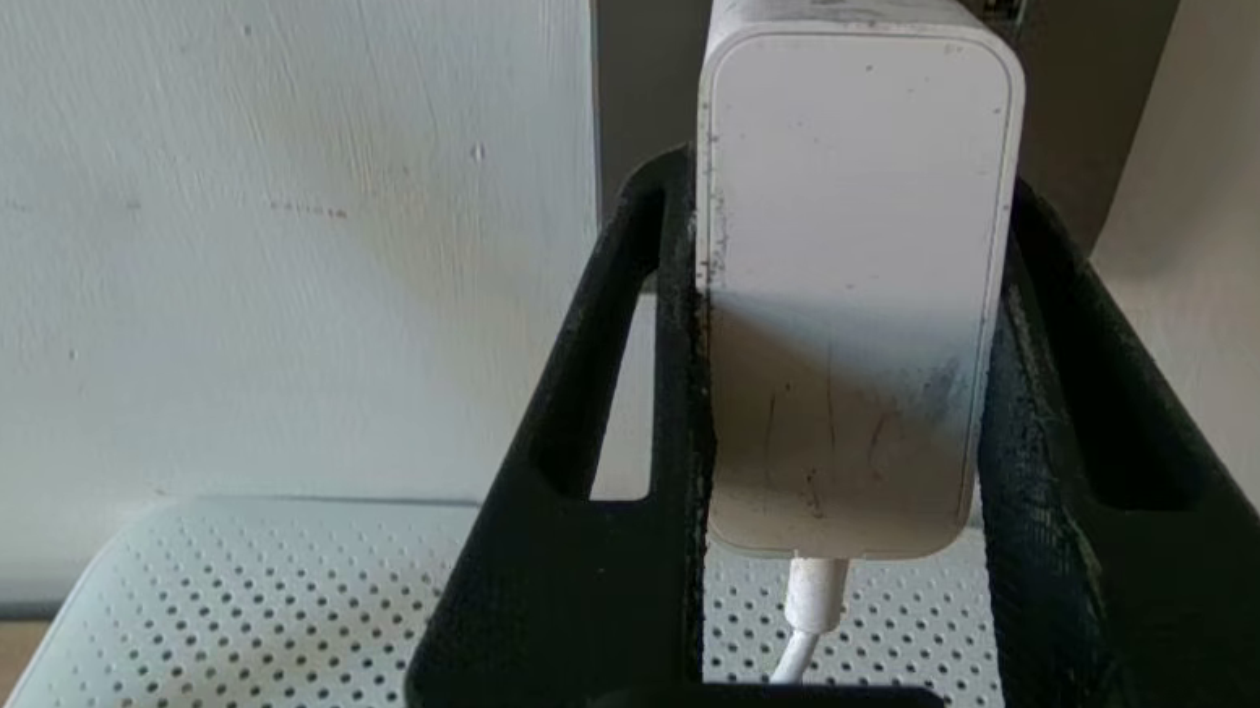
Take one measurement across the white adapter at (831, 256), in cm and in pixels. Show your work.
Physical size ≈ 2.7 cm
Edges: (696, 247), (1001, 268)
Size in the image = √((1001 - 696)² + (268 - 247)²) = 306 px
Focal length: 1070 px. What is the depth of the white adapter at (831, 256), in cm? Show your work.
Depth = focal length · physical size / size in the image = 1070 · 2.7 / 306 = 9.4 cm
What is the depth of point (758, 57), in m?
0.088
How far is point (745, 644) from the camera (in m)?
0.204
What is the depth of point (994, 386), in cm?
9.9
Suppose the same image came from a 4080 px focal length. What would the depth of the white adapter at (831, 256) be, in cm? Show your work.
Depth = focal length · physical size / size in the image = 4080 · 2.7 / 306 = 36.0 cm
